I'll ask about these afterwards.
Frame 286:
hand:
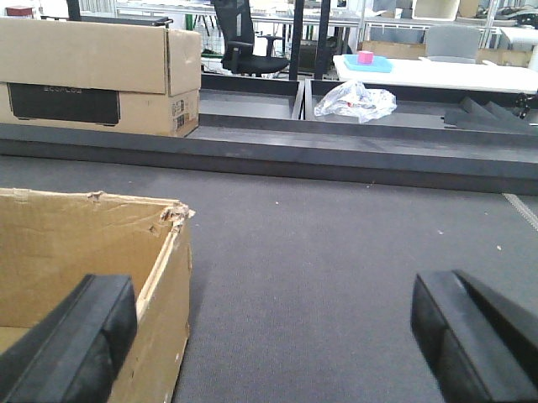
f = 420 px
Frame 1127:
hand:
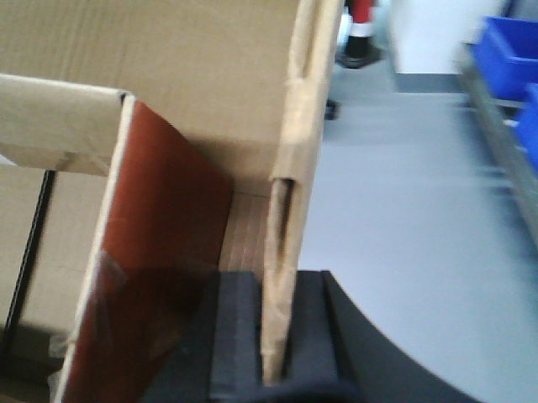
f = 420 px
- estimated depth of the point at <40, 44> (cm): 28.6
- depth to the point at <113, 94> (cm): 15.7
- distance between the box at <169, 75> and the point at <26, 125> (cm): 10.9
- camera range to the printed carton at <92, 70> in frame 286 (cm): 86.0
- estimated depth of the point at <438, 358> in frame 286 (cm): 8.9
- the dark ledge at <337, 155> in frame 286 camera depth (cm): 88.3
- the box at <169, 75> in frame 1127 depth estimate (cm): 28.6
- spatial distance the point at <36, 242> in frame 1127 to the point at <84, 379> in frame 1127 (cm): 17.5
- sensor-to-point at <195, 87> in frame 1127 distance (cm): 28.4
